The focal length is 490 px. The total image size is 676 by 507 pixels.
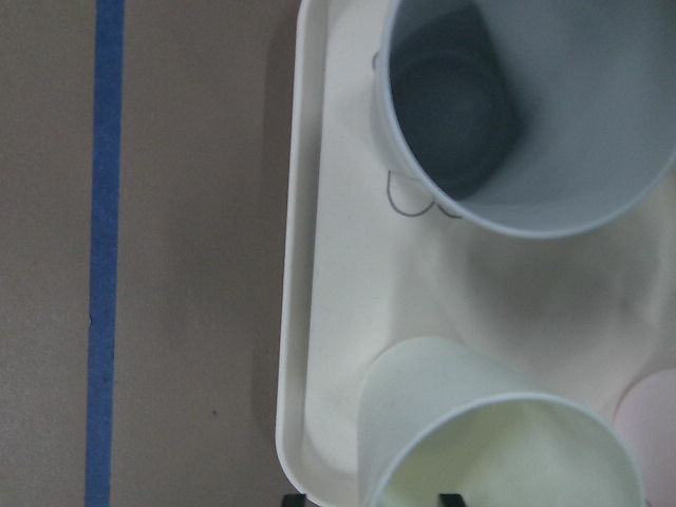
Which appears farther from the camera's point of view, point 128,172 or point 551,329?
point 551,329

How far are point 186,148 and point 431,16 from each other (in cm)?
9.9

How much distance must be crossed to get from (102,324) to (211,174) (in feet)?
0.24

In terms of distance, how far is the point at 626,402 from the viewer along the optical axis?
0.711 ft

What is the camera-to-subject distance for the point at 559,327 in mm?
212

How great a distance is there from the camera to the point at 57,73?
0.588 ft

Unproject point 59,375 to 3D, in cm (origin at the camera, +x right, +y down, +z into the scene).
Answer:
(-11.1, 4.7, 19.4)

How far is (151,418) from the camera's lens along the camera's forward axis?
200 mm

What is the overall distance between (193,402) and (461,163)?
0.477 feet

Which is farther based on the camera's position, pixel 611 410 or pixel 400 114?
pixel 611 410

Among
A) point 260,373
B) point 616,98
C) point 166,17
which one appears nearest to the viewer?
point 616,98

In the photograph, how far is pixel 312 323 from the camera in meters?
0.20

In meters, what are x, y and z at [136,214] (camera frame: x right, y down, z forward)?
(-0.078, -0.016, 0.189)

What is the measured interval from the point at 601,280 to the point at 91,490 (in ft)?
0.76

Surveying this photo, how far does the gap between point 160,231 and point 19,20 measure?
90 millimetres

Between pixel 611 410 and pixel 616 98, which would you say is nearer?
pixel 616 98

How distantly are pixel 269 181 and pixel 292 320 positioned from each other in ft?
0.18

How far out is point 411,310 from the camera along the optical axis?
0.20 m

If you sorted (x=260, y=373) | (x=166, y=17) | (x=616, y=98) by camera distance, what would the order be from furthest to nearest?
1. (x=260, y=373)
2. (x=166, y=17)
3. (x=616, y=98)

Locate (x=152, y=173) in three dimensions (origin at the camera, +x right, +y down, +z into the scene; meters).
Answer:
(-0.071, -0.032, 0.187)

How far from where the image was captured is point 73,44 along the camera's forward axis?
178 millimetres

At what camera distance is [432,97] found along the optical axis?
0.629ft

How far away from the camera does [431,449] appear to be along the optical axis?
0.688 feet
